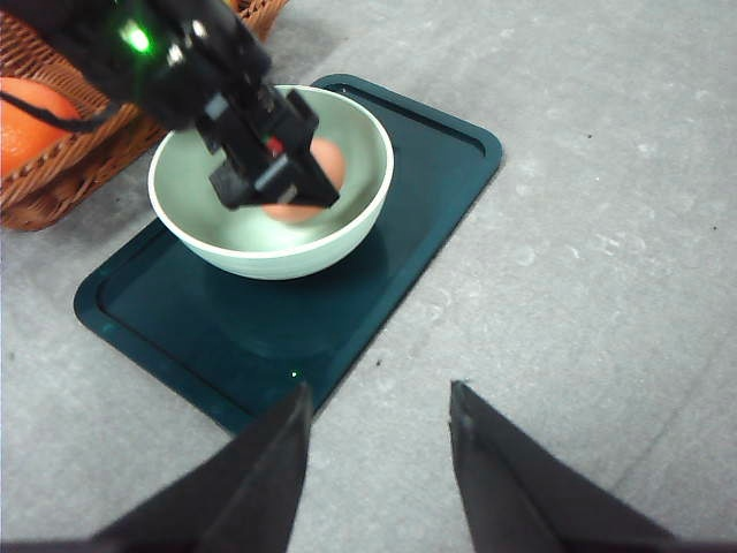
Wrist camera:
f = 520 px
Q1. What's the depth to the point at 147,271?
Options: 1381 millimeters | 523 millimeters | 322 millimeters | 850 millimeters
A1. 322 millimeters

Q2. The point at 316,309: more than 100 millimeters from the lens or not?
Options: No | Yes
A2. Yes

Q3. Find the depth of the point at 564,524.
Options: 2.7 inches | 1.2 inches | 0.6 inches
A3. 2.7 inches

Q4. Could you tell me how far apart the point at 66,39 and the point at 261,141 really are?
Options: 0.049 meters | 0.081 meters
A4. 0.081 meters

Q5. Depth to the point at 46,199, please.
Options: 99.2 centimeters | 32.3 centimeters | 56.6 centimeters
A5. 32.3 centimeters

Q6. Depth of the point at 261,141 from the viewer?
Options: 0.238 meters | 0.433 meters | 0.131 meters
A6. 0.238 meters

